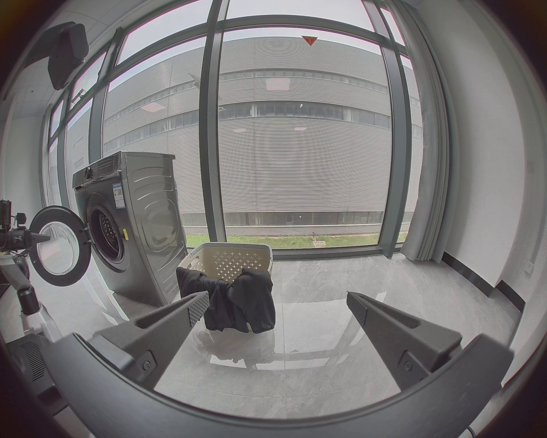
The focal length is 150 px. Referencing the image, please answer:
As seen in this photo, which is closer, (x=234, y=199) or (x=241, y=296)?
(x=241, y=296)

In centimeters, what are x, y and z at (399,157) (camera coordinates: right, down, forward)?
(101.4, -49.0, 91.4)

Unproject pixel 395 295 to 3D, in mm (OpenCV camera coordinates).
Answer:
(778, 493, 706)

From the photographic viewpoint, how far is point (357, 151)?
1.000 m

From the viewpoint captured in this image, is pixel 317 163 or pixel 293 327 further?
pixel 317 163

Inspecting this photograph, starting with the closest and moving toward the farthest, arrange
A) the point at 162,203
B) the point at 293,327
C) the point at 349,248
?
the point at 293,327, the point at 162,203, the point at 349,248

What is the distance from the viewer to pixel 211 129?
34.91 inches

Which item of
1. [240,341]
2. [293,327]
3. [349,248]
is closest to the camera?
[240,341]

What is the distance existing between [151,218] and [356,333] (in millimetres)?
1155

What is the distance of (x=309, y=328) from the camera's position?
1.989ft

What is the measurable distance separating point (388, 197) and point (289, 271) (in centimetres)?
106.9

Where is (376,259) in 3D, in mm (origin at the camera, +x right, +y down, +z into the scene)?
(906, 360, 1119)

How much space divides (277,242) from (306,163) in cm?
67.8

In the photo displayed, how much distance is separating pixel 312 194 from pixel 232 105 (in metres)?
0.899

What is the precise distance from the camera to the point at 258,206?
114.5 cm

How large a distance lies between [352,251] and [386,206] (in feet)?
1.713

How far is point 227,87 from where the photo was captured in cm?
83.1

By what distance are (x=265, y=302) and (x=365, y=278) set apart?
0.828 metres

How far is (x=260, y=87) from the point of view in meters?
0.837

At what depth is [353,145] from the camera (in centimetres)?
98.6

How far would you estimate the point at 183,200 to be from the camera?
1.114 meters

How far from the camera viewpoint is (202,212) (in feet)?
3.745

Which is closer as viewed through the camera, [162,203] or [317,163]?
[162,203]
